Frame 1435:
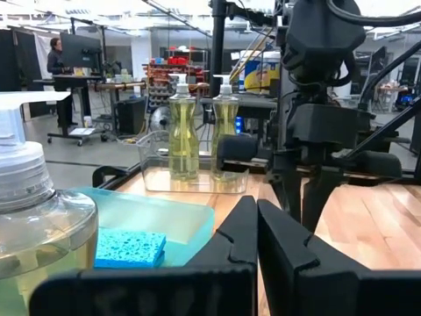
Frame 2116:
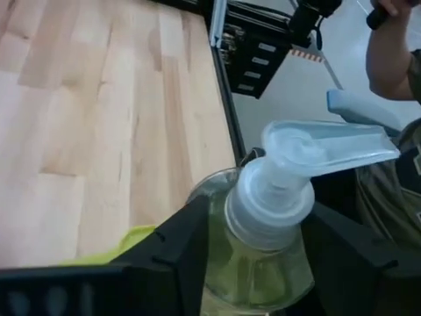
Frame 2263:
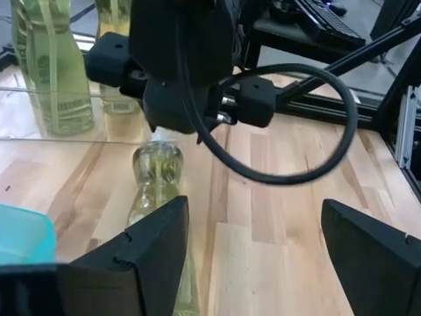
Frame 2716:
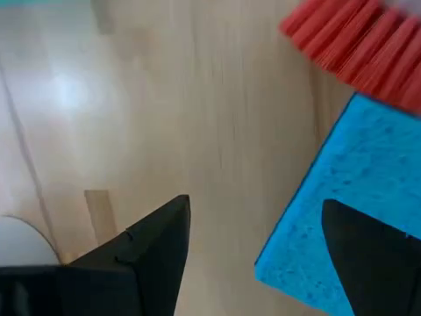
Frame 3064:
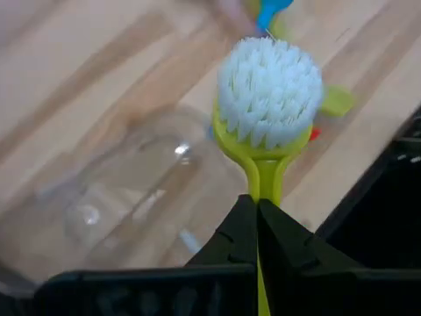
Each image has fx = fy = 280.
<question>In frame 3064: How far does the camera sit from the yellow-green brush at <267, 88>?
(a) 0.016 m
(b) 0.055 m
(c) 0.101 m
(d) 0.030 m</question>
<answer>(c) 0.101 m</answer>
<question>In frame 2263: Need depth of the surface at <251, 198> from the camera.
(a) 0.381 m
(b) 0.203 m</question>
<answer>(a) 0.381 m</answer>
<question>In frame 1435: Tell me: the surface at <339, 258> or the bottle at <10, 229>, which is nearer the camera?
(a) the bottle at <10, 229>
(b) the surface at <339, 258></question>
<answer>(b) the surface at <339, 258></answer>
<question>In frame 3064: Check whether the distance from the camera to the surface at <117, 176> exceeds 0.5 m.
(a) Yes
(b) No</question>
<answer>(b) No</answer>
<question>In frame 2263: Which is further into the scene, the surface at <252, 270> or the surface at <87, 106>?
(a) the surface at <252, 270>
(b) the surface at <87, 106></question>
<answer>(b) the surface at <87, 106></answer>
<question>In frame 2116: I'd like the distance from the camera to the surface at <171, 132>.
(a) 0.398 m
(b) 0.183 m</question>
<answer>(a) 0.398 m</answer>
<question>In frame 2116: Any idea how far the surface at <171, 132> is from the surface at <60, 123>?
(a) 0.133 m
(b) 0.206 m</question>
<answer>(a) 0.133 m</answer>
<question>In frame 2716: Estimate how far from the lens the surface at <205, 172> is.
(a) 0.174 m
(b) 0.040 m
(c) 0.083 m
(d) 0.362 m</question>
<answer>(a) 0.174 m</answer>
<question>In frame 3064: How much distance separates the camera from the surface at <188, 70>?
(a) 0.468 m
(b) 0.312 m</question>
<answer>(b) 0.312 m</answer>
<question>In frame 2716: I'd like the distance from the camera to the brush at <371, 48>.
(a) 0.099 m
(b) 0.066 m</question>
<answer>(a) 0.099 m</answer>
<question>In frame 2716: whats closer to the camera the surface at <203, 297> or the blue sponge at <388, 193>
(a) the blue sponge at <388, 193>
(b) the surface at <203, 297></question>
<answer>(a) the blue sponge at <388, 193></answer>
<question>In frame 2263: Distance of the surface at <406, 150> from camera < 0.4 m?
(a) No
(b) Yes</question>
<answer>(a) No</answer>
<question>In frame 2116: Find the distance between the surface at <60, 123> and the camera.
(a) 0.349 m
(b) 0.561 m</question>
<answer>(a) 0.349 m</answer>
